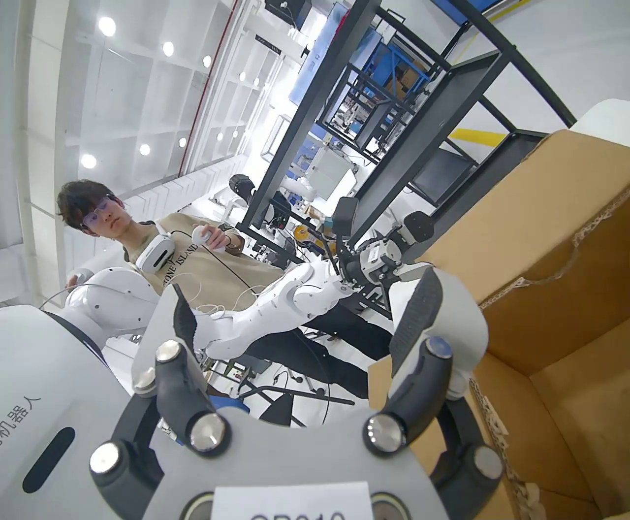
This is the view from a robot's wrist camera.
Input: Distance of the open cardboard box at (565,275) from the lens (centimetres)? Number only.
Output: 21.1
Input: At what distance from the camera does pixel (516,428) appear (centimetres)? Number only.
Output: 19.7
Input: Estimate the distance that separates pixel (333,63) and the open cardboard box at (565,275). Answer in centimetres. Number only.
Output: 61.4
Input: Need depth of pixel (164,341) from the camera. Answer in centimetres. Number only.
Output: 8.7
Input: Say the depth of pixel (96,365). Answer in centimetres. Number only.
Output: 31.0
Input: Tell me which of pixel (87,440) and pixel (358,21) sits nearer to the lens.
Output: pixel (87,440)
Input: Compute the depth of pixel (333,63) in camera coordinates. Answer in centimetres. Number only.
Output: 53.3
